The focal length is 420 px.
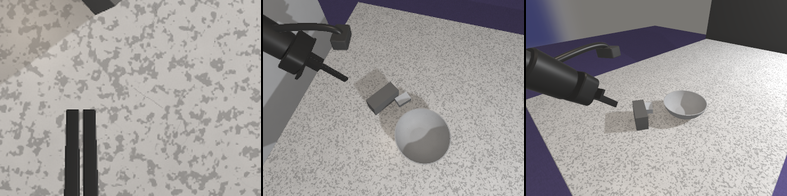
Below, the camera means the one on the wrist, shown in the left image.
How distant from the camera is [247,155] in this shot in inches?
11.18

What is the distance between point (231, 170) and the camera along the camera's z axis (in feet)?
0.926

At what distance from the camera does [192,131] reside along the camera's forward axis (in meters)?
0.273

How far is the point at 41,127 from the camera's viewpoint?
248mm

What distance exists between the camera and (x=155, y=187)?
0.887 ft

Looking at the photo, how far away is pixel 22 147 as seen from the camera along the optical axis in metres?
0.246

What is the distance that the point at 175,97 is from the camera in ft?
0.876

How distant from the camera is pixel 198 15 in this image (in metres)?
0.265

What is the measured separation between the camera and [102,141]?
258mm
